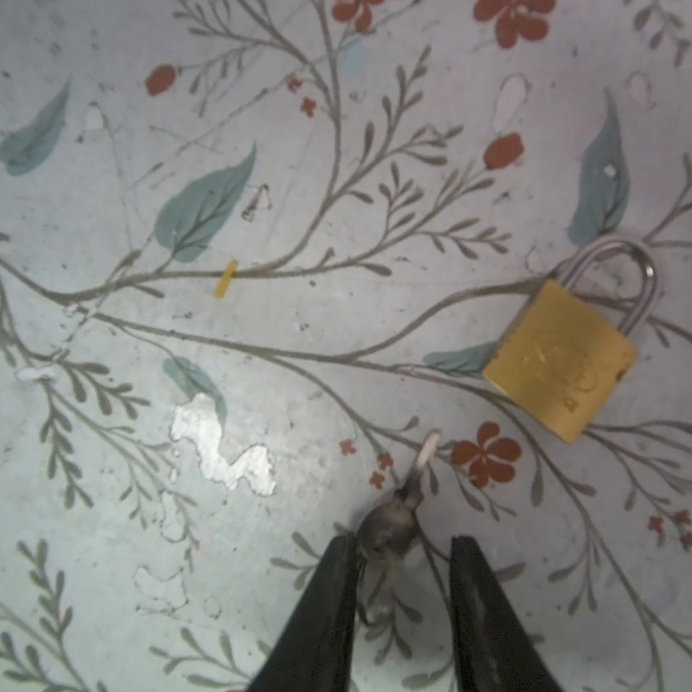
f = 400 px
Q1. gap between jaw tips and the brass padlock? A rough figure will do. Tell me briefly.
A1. I estimate 6 centimetres.

